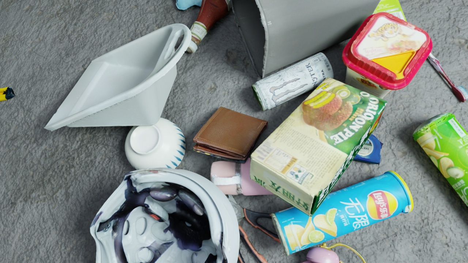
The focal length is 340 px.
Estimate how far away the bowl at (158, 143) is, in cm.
63.8
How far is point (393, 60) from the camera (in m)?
0.527
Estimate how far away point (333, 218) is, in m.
0.505
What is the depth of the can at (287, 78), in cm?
63.5
